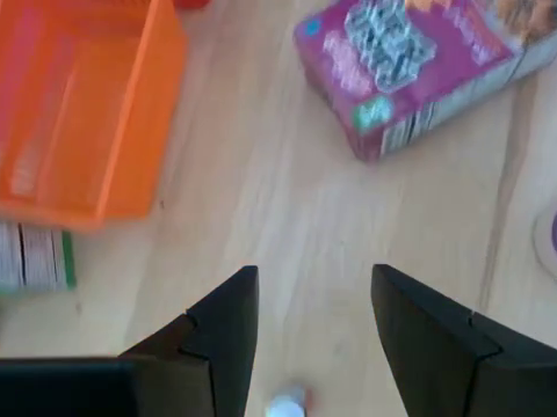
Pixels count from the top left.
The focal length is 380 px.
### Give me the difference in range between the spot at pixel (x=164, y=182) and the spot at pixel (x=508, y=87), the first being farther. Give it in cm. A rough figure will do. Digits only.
4

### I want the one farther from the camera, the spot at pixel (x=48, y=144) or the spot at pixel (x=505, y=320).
spot at pixel (x=48, y=144)

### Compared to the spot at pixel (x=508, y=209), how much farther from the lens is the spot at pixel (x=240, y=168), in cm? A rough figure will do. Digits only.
4

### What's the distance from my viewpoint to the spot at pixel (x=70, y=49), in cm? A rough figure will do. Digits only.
27

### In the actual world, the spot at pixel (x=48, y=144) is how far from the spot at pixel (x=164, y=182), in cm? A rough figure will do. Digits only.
10

